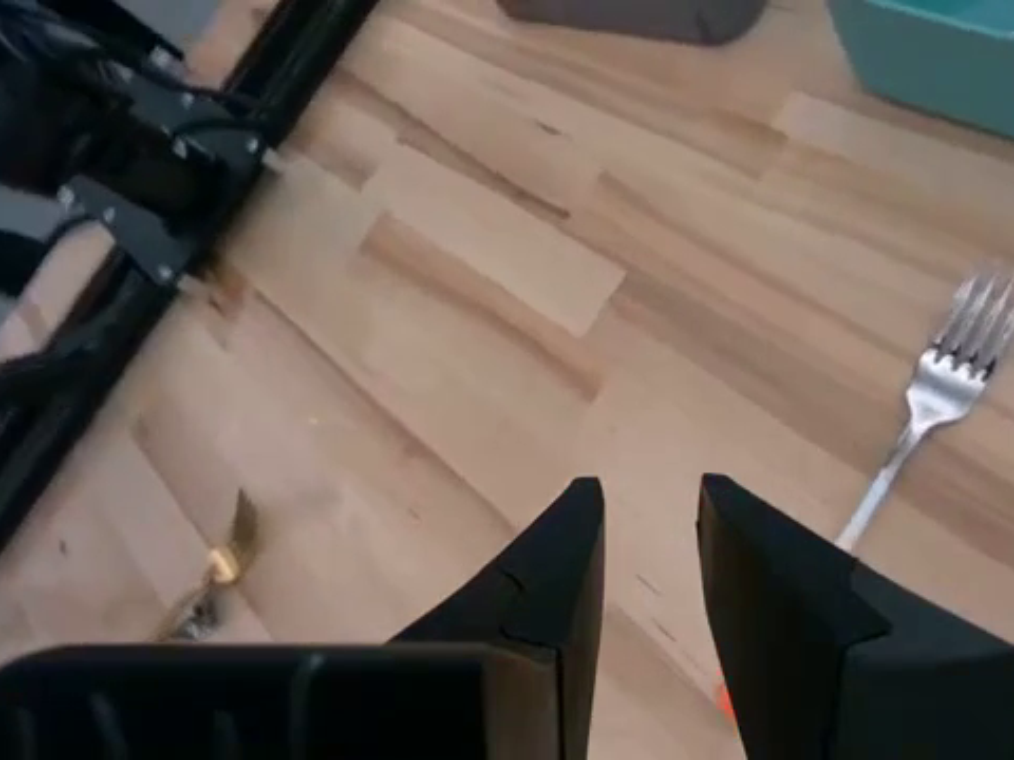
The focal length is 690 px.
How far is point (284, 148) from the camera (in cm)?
49.3
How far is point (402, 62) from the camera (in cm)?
46.4
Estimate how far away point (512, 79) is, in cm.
41.7
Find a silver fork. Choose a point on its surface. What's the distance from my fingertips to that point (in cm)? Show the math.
Where the fingertips would meet: at (659, 500), depth ≈ 10.9 cm
Silver fork: at (962, 357), depth ≈ 26.8 cm
Ahead = object depth - fingertip depth = 26.8 - 10.9 = 15.9 cm
Right of the fingertips ≈ 13.5 cm
Down from the fingertips ≈ -2.9 cm
Distance = √(ahead² + right² + down²) = √(15.9² + 13.5² + (-2.9)²) = 21.1 cm
